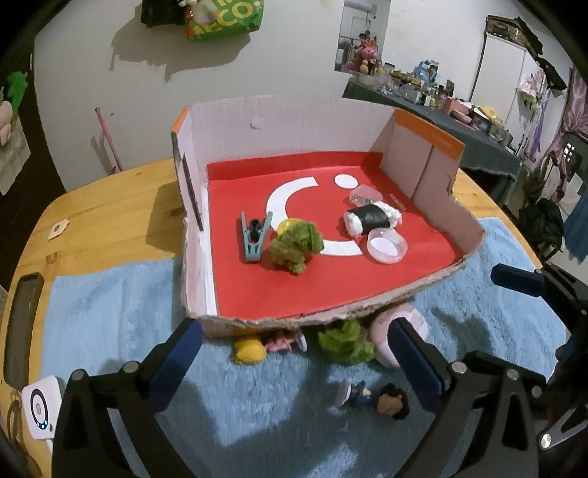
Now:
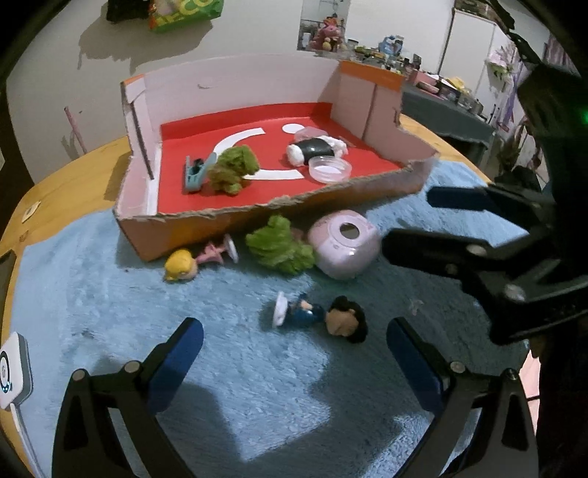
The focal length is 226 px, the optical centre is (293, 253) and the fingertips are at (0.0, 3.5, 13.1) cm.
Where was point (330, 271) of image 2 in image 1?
[385, 362]
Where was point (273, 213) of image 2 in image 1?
[348, 321]
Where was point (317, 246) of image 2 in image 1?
[378, 343]
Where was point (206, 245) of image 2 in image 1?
[277, 336]
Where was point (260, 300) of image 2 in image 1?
[323, 385]
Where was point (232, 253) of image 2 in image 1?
[302, 345]
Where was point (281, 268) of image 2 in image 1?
[345, 361]
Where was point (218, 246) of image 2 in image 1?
[288, 337]
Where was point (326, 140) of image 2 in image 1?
[383, 209]
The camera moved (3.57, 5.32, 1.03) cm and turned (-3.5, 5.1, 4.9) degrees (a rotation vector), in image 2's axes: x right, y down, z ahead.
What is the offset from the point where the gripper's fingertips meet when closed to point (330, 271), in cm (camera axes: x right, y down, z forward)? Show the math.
Same point in image 1: (385, 362)
Lens distortion: too large to triangulate
Depth ≈ 13.6 cm
Right of the camera = (x − centre x) × depth / focal length = (330 − 293) × 13.6 / 226 = 2.2 cm
Down from the camera = (y − centre y) × depth / focal length = (271 − 253) × 13.6 / 226 = 1.1 cm
Offset = (right, down, depth) − fingertips = (2.2, 1.1, 13.6) − (0.0, 3.5, 13.1) = (2.2, -2.4, 0.5) cm
Would the fingertips close on that exact spot? no
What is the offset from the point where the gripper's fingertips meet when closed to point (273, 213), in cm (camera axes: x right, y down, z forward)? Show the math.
Same point in image 1: (348, 321)
Lens distortion: small
Corrected for the turn = (348, 321) rotated by (3.5, -5.1, -4.9) degrees = (331, 301)
Parallax in y = 301 − 213 = 88 px
Pixels from centre = 301 − 253 = 48 px
Depth = (focal length × move down − pixels from centre × move ahead) / parallax = (226 × 5.32 − 48 × 1.03) / 88 = (1202.32 − 49.44) / 88 = 1152.88 / 88 = 13.1 cm
Right of the camera = (x − centre x) × depth / focal length = (273 − 293) × 13.1 / 226 = -1.2 cm
Down from the camera = (y − centre y) × depth / focal length = (213 − 253) × 13.1 / 226 = -2.3 cm
Offset = (right, down, depth) − fingertips = (-1.2, -2.3, 13.1) − (0.0, 3.5, 13.1) = (-1.2, -5.8, 0.0) cm
Would the fingertips close on that exact spot? no
